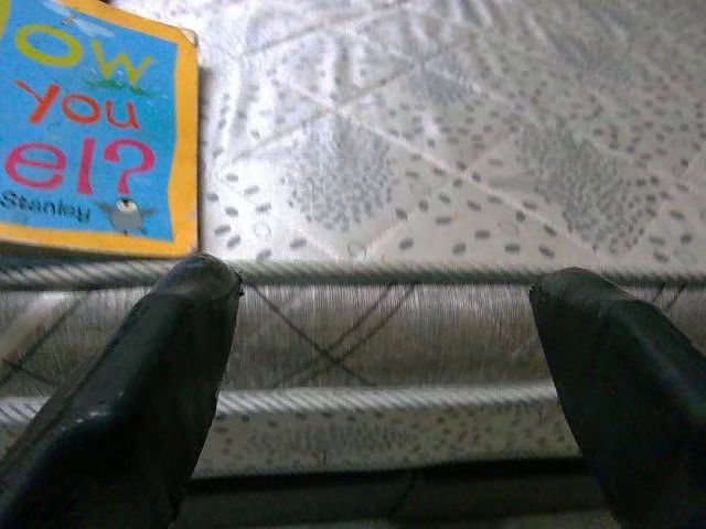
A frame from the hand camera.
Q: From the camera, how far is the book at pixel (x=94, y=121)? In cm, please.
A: 23.4
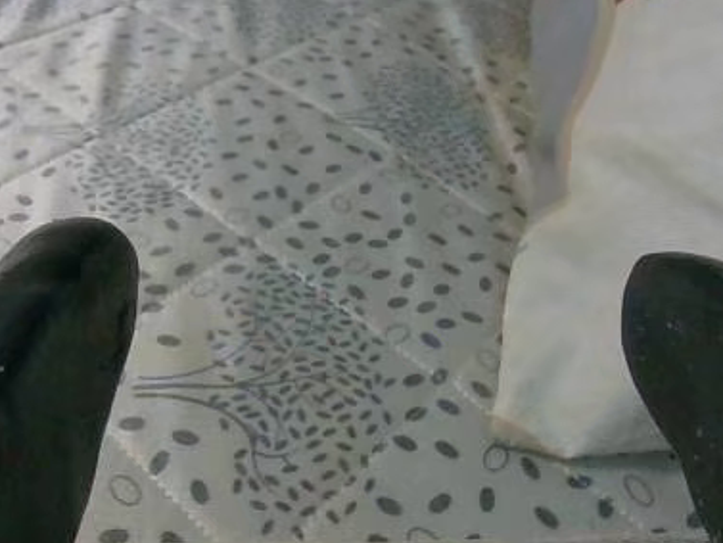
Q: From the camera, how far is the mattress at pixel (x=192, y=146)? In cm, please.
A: 36.6
